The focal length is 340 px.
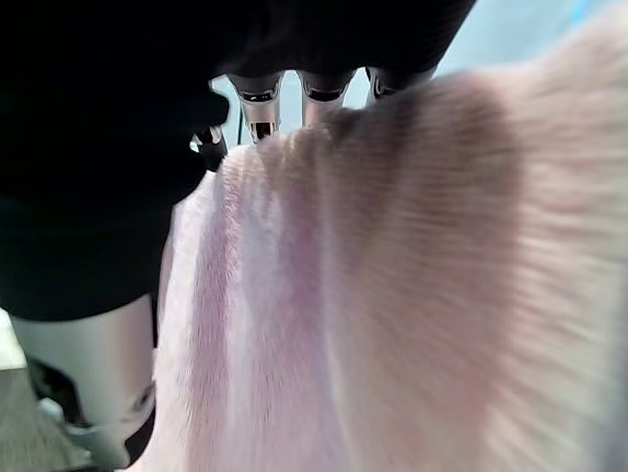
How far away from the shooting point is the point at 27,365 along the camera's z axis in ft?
0.236

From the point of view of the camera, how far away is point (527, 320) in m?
0.108

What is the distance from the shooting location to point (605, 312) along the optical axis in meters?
0.099

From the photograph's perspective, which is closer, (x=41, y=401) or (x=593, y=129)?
(x=41, y=401)

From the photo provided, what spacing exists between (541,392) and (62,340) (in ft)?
0.409

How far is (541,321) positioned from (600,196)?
0.125 feet

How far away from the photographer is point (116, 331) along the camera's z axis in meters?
0.073

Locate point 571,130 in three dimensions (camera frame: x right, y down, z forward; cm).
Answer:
(7.4, -3.0, 10.7)

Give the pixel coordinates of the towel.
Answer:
(395, 302)

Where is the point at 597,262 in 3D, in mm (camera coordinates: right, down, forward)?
(78, 7, 101)

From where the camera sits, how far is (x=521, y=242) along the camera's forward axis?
0.372 feet

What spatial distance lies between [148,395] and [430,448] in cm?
9.1

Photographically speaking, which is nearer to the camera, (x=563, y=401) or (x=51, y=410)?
(x=51, y=410)

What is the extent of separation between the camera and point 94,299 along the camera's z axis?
6.8 cm

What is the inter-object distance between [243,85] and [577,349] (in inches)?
5.51

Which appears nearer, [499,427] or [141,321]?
[141,321]

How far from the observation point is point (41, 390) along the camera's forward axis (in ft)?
0.242

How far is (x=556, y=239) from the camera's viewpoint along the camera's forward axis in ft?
0.354
